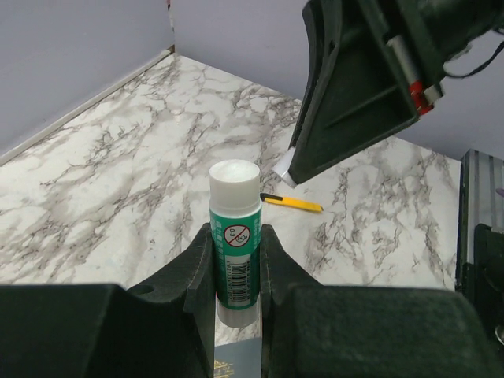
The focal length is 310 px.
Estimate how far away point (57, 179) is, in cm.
48.5
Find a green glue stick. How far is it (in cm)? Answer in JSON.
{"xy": [235, 252], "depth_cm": 11.3}
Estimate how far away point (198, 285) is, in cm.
7.9
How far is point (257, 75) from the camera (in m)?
0.76
